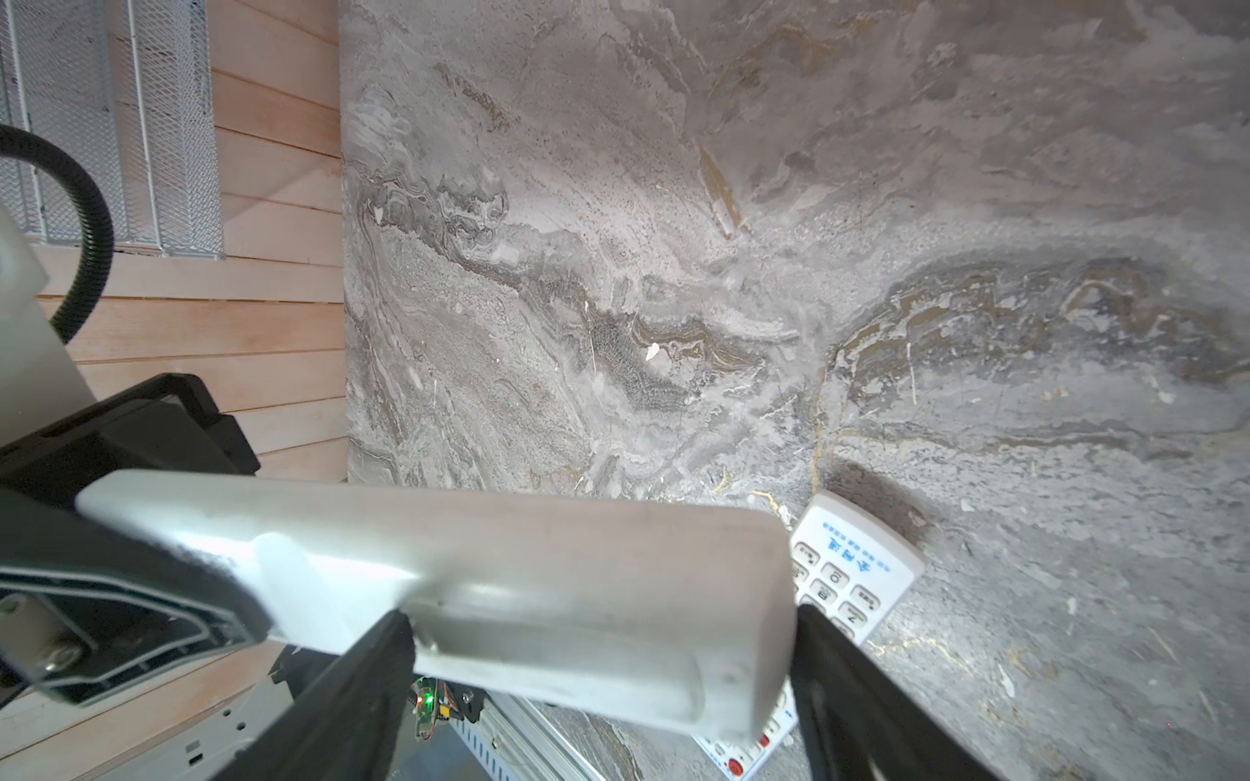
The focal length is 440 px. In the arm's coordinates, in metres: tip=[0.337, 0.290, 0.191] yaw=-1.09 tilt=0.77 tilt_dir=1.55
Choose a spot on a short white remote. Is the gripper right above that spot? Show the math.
Short white remote: pixel (857, 565)
Where the gripper would land: (591, 633)
Offset right in the image ≈ 0.028 m
Offset up in the image ≈ -0.039 m, after correcting for the viewing angle (in raw pixels, the point is above the landing spot)
Image right, in the arm's axes = (cos(yaw), sin(yaw)) = (cos(-1.09), sin(-1.09)) = (0.462, -0.887)
Image up, in the arm's axes = (-sin(yaw), cos(yaw)) = (0.887, 0.462)
Move = offset right * image right + offset up * image up = 0.028 * (0.462, -0.887) + (-0.039) * (0.887, 0.462) = (-0.022, -0.043) m
Goal = tip + move = (0.337, 0.290) + (-0.022, -0.043) = (0.315, 0.247) m
Distance to move = sqrt((-0.022)^2 + (-0.043)^2) = 0.048 m
Lined up (within 0.02 m)? 0.048 >= 0.02, so no
